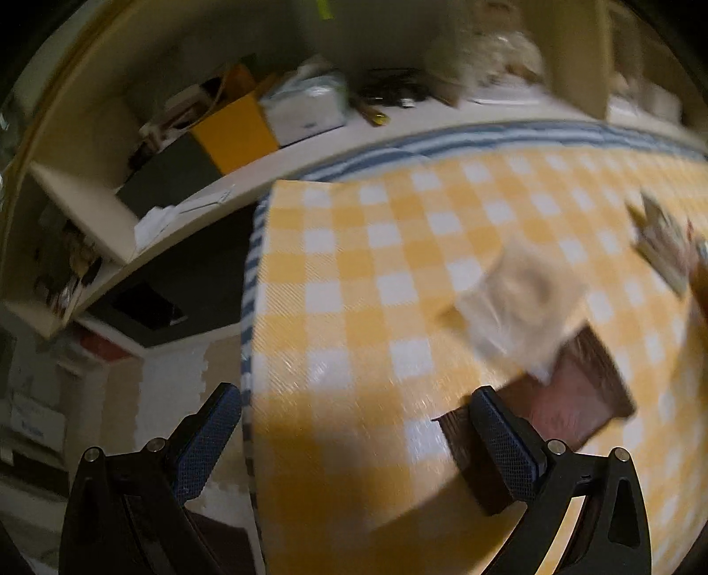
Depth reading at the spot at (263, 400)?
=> 11.9 cm.
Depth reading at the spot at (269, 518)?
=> 9.3 cm.
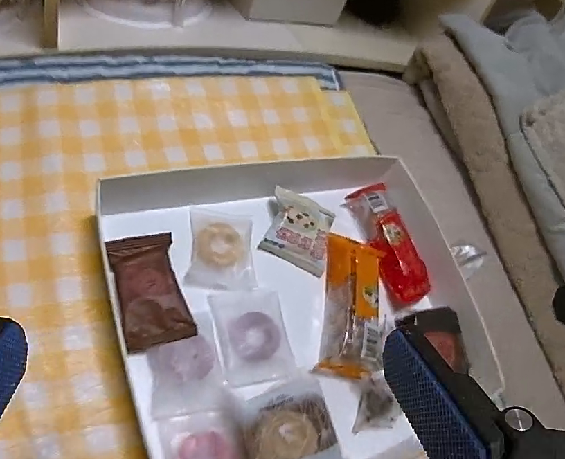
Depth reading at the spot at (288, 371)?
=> 34.0 cm.
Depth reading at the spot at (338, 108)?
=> 53.3 cm.
